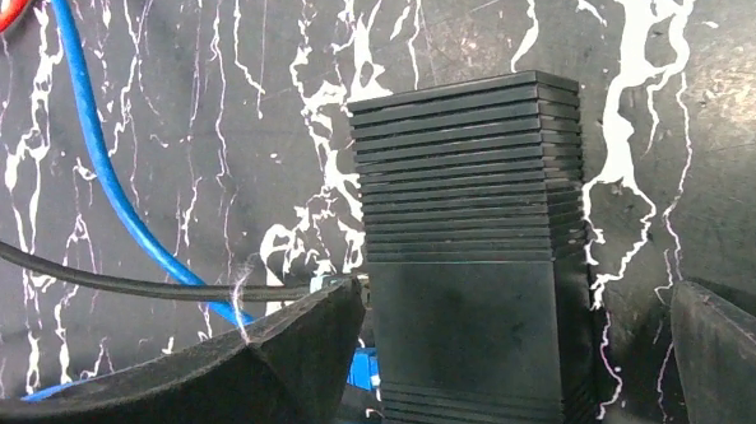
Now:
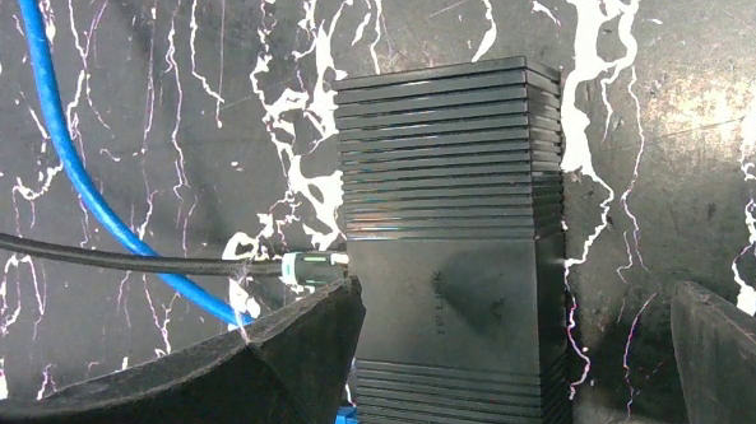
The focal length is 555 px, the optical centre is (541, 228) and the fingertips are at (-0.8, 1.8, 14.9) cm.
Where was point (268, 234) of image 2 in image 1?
[304, 227]
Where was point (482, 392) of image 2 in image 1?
[504, 413]
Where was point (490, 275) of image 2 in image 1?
[512, 295]
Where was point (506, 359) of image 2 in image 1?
[530, 381]
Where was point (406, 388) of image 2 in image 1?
[429, 411]
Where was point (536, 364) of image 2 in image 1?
[557, 385]
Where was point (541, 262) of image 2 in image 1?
[560, 282]
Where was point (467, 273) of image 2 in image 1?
[487, 292]
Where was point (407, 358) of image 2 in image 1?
[429, 381]
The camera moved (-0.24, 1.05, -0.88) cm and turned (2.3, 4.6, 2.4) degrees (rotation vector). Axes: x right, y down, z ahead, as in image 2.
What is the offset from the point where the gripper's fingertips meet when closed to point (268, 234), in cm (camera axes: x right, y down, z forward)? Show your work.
In image 1: (304, 227)
Lens distortion: small
Without the rotation = (304, 227) rotated by (-2.3, -4.6, -2.4) degrees = (250, 261)
Parallax in y = 261 - 234 = 27 px
Pixels from centre = 261 - 228 = 33 px
Depth = (focal length * move down - pixels from centre * move ahead) / parallax = (555 * 1.05 - 33 * (-0.88)) / 27 = (582.75 - (-29.04)) / 27 = 611.79 / 27 = 22.7 cm
Right of the camera = (x - centre x) * depth / focal length = (268 - 541) * 22.7 / 555 = -11.2 cm
Down from the camera = (y - centre y) * depth / focal length = (234 - 228) * 22.7 / 555 = 0.2 cm
From the fingertips = (right, down, depth) - fingertips = (-11.2, 0.2, 22.7) - (-0.8, 1.8, 14.9) = (-10.4, -1.6, 7.8) cm
Between the fingers? no
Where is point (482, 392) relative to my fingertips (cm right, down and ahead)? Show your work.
In image 1: (504, 413)
Lens distortion: small
Without the rotation = (504, 413) rotated by (-2.3, -4.6, -2.4) degrees = (467, 442)
Parallax in y = 442 - 392 = 50 px
Pixels from centre = 442 - 228 = 214 px
Depth = (focal length * move down - pixels from centre * move ahead) / parallax = (555 * 1.05 - 214 * (-0.88)) / 50 = (582.75 - (-188.32)) / 50 = 771.07 / 50 = 15.4 cm
Right of the camera = (x - centre x) * depth / focal length = (482 - 541) * 15.4 / 555 = -1.6 cm
Down from the camera = (y - centre y) * depth / focal length = (392 - 228) * 15.4 / 555 = 4.6 cm
From the fingertips = (right, down, depth) - fingertips = (-1.6, 4.6, 15.4) - (-0.8, 1.8, 14.9) = (-0.8, 2.8, 0.5) cm
Between the fingers? no
